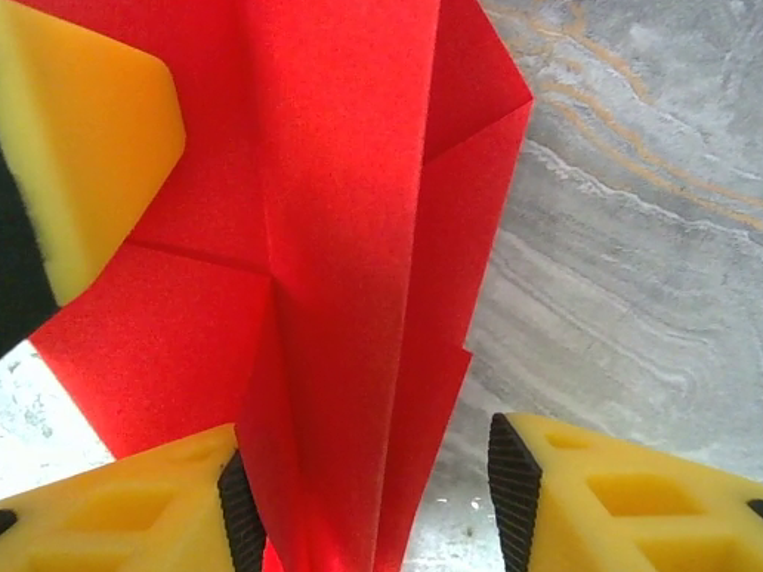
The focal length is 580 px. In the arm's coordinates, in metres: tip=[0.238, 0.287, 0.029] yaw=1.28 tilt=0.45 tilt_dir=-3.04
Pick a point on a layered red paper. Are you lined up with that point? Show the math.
Layered red paper: pixel (287, 296)
Where the gripper would land: (379, 445)
Offset right in the picture: about -0.016 m
Offset up in the picture: about 0.025 m
Picture right, in the arm's axes = (cos(yaw), sin(yaw)) = (cos(1.28), sin(1.28)) = (0.287, 0.958)
Picture up, in the arm's axes = (-sin(yaw), cos(yaw)) = (-0.958, 0.287)
Move = offset right * picture right + offset up * picture up = -0.016 * (0.287, 0.958) + 0.025 * (-0.958, 0.287) = (-0.029, -0.008) m
Goal = tip + move = (0.238, 0.287) + (-0.029, -0.008) = (0.209, 0.279) m
Length of the move = sqrt((-0.029)^2 + (-0.008)^2) = 0.030 m
Lined up (within 0.02 m)? 0.030 >= 0.02, so no
